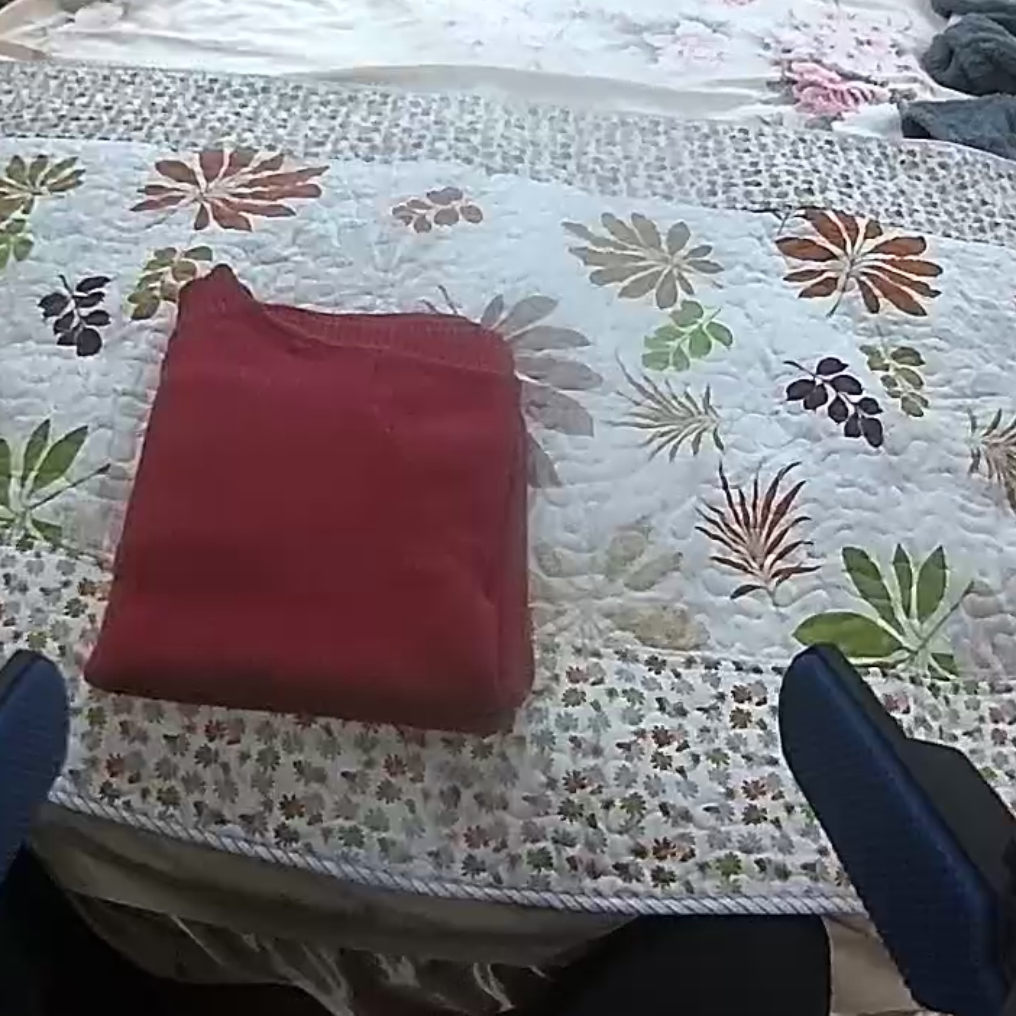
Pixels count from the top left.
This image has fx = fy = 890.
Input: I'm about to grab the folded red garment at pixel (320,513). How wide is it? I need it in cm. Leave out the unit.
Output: 24.3
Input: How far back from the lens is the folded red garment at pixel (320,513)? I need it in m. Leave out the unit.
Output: 0.507
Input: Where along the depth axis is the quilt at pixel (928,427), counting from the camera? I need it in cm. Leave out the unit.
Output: 60.9
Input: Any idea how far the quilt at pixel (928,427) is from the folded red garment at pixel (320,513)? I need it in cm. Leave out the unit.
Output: 46.3
